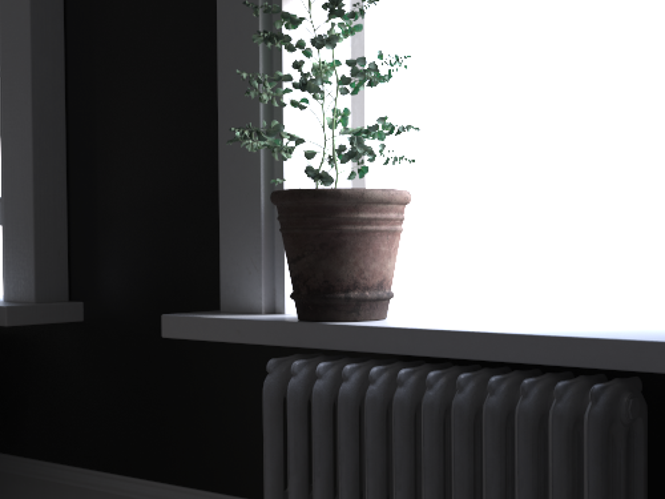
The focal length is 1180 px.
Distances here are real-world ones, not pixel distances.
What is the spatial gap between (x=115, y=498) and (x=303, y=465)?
1305 mm

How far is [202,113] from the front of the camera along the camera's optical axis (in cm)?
379

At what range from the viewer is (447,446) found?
2762 mm

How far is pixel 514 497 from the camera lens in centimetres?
265

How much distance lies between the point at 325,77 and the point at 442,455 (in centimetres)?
106

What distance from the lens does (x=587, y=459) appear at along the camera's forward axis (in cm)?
240

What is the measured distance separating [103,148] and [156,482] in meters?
1.14

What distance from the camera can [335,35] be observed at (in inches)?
117

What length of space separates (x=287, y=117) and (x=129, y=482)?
1.44m

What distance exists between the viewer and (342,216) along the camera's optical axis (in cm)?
300

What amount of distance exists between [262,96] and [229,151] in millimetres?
323

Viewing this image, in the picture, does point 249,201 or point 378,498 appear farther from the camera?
point 249,201

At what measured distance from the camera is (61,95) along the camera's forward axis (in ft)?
14.0

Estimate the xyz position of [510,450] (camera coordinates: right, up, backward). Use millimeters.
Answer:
(402, -456, -2642)

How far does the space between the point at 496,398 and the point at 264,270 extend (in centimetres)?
104

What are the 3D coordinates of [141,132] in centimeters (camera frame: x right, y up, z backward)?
(-62, 38, -400)

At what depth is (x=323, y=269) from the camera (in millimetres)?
3040

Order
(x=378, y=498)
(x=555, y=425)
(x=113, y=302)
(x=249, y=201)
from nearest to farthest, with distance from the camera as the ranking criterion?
1. (x=555, y=425)
2. (x=378, y=498)
3. (x=249, y=201)
4. (x=113, y=302)

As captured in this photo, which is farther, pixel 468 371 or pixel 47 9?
pixel 47 9

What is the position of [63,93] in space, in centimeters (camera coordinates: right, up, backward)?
(-93, 54, -426)

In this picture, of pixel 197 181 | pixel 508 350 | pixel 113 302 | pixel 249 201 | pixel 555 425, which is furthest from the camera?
pixel 113 302

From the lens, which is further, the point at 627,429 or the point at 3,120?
the point at 3,120

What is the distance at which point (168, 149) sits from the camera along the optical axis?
154 inches
